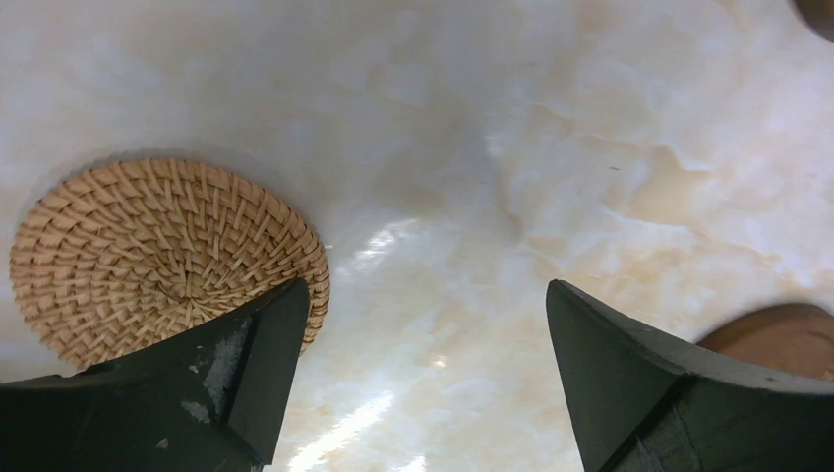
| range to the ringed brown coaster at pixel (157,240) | 0.134 metres |
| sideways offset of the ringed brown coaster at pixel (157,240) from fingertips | left: 0.085 metres |
